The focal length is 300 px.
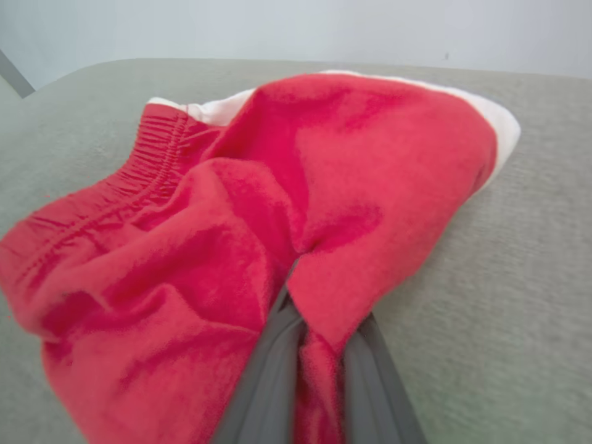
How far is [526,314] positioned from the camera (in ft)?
0.33

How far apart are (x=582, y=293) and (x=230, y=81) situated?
11.41 inches

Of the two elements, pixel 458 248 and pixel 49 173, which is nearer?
pixel 458 248

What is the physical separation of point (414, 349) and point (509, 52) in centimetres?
50.0

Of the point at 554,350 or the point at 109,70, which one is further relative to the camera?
the point at 109,70

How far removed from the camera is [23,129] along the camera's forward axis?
0.30 metres

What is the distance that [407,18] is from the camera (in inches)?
17.24

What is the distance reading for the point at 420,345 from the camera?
103 mm

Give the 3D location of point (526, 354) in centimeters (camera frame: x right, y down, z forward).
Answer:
(7.7, 4.4, 9.3)

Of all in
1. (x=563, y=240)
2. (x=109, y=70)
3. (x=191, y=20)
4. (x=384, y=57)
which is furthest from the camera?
(x=191, y=20)

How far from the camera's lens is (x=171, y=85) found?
0.30 meters

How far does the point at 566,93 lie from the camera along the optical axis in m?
0.19

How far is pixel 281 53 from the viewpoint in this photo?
1.920 ft

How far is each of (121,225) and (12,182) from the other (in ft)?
0.53

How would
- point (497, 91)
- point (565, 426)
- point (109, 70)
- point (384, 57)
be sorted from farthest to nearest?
point (384, 57), point (109, 70), point (497, 91), point (565, 426)

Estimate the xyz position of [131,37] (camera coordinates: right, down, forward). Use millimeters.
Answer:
(-393, -441, 741)

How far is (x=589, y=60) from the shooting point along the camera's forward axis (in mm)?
363

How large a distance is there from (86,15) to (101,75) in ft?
1.89

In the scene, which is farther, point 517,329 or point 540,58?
point 540,58

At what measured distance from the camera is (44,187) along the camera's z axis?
0.22 m

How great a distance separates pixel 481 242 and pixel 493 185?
0.04m

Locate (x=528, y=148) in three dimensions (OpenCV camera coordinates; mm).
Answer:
(129, -41, 155)

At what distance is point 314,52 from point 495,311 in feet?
1.86
